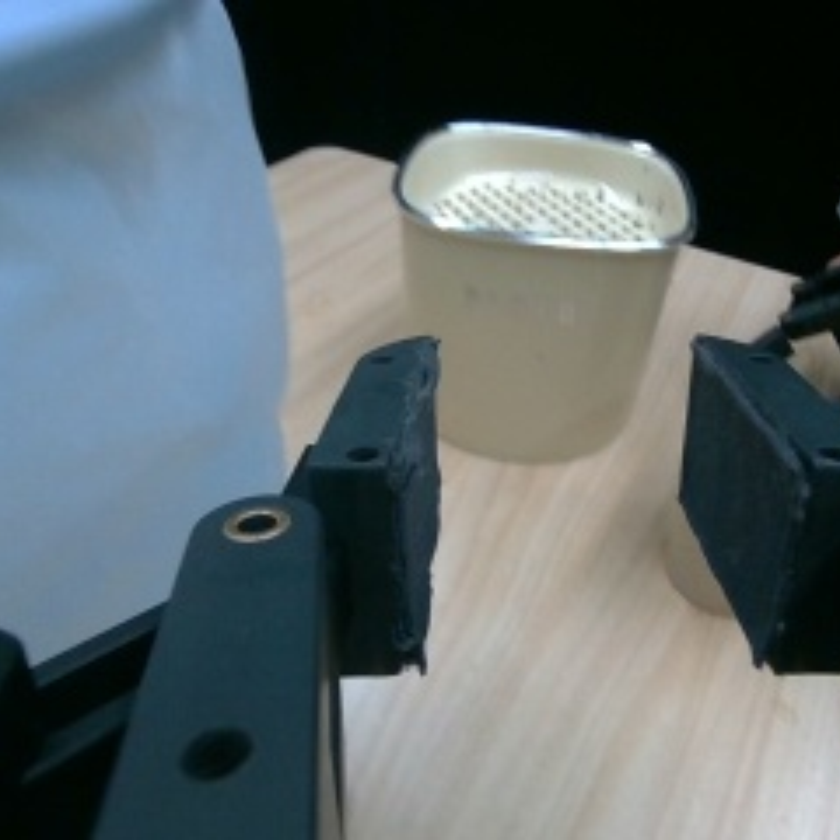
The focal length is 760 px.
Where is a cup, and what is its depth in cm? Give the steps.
Location: (551, 211)
Opposite edges: (544, 127), (544, 460)
Span in pixels = 460 - 127 = 333 px
Real span: about 18.7 cm
Depth = focal length * real span / span in pixels = 760 * 18.7 / 333 = 42.7 cm
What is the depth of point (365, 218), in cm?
61.4
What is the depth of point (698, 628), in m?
0.33
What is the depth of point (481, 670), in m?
0.31
